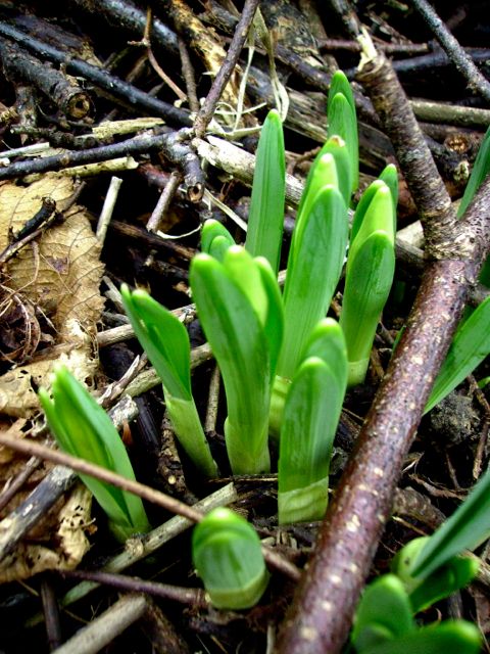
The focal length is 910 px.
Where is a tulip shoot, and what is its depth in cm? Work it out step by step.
Location: (172, 371)
Edges: (141, 291), (210, 475)
Span in the image = √((210 - 141)² + (475 - 291)²) = 197 px
True span ≈ 5.1 cm
Depth = focal length × true span / span in the image = 910 × 5.1 / 197 = 23.6 cm
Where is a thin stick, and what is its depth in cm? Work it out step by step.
Location: (142, 587)
Edges: (59, 570), (207, 600)
Span in the image = √((207 - 59)² + (600 - 570)²) = 151 px
True span ≈ 3.9 cm
Depth = focal length × true span / span in the image = 910 × 3.9 / 151 = 23.5 cm
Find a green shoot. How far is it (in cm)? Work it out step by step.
Location: (241, 345)
Edges: (231, 247), (255, 472)
Span in the image = √((255 - 231)² + (472 - 247)²) = 226 px
True span ≈ 5.5 cm
Depth = focal length × true span / span in the image = 910 × 5.5 / 226 = 22.1 cm
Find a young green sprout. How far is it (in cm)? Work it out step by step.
Location: (311, 267)
Edges: (277, 432), (336, 140)
Span in the image = √((336 - 277)² + (432 - 140)²) = 298 px
True span ≈ 7.8 cm
Depth = focal length × true span / span in the image = 910 × 7.8 / 298 = 23.8 cm
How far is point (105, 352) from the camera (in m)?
0.30
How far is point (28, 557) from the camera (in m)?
0.24
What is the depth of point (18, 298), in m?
0.30
